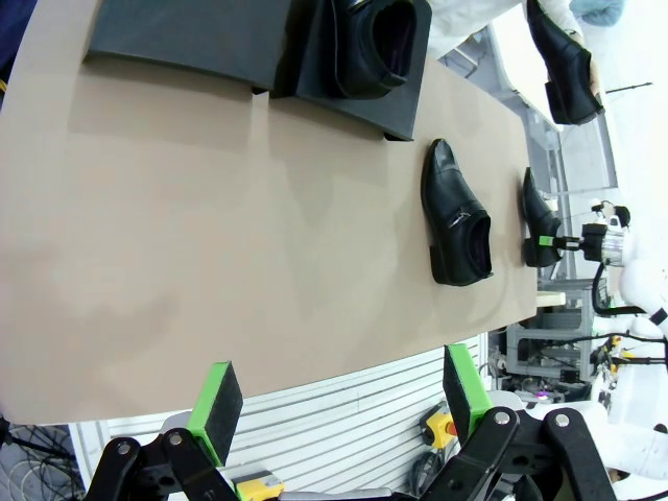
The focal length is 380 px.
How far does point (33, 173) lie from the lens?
287 millimetres

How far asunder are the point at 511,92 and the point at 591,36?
351.1cm

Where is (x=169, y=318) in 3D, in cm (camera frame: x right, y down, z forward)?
(-17.8, 6.6, 37.9)

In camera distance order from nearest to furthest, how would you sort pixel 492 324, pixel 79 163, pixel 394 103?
pixel 79 163
pixel 394 103
pixel 492 324

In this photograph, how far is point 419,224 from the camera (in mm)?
651

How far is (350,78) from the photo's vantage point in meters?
0.403

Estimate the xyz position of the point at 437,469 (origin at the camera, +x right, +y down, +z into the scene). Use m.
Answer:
(0.265, 0.547, 0.854)

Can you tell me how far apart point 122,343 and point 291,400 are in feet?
1.181

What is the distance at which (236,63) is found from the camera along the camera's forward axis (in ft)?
1.196

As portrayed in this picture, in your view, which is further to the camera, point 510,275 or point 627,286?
point 510,275

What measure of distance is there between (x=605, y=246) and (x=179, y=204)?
867 millimetres

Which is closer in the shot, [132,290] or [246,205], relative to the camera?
[132,290]

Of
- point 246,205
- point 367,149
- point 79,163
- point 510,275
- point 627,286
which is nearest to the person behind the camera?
point 79,163

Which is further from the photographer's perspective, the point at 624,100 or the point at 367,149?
the point at 624,100

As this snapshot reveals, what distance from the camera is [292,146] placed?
1.603ft

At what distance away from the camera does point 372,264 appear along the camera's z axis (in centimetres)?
57.3

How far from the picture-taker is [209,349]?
1.334ft

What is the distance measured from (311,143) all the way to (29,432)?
1201mm

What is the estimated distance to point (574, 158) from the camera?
11.912ft

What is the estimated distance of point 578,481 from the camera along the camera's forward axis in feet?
0.216

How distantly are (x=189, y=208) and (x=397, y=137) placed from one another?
340 mm

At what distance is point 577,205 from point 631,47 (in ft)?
6.420

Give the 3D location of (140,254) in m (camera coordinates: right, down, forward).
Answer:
(-0.203, -0.003, 0.362)
